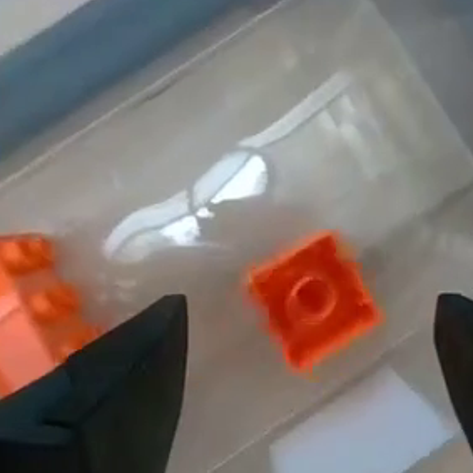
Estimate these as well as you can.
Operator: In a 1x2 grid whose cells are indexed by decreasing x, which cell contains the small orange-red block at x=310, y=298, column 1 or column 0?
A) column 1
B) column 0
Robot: B
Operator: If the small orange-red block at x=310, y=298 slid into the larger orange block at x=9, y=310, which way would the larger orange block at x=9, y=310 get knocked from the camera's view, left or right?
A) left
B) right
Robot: A
